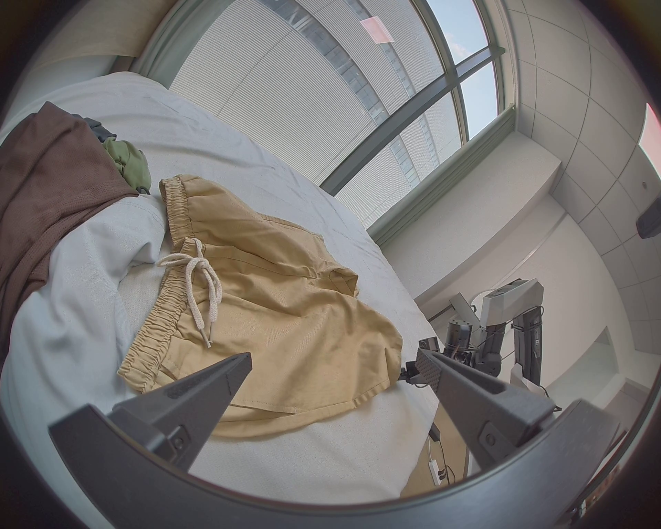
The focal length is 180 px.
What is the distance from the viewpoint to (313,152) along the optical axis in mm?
1219

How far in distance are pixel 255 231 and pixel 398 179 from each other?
1.833 meters

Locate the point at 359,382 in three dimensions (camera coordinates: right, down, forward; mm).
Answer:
(53, 209, 281)

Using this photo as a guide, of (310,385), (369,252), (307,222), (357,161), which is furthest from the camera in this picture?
(357,161)

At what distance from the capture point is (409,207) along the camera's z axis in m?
1.869

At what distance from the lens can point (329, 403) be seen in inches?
8.37

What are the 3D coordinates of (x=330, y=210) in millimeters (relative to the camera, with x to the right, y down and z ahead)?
(5, -316, 1008)

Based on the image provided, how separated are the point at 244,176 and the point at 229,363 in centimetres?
53.7

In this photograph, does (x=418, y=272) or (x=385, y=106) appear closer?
(x=385, y=106)

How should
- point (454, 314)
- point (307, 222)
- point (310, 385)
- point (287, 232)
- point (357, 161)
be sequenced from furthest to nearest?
1. point (454, 314)
2. point (357, 161)
3. point (307, 222)
4. point (287, 232)
5. point (310, 385)

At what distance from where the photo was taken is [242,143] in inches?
26.55

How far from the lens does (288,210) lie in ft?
1.780

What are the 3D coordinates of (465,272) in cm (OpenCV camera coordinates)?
(201.0, 10.5, 225.6)

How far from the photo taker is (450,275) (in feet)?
6.407

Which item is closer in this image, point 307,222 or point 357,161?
point 307,222

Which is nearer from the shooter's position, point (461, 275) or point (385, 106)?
point (385, 106)

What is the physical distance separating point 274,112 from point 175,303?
1247 millimetres

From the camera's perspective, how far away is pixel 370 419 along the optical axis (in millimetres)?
239

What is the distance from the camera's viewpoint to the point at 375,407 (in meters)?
0.265

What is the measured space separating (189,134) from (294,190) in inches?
18.20

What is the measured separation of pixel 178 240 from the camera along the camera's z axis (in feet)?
0.607

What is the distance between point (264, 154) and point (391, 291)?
937 mm

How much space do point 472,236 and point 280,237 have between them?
2249 millimetres
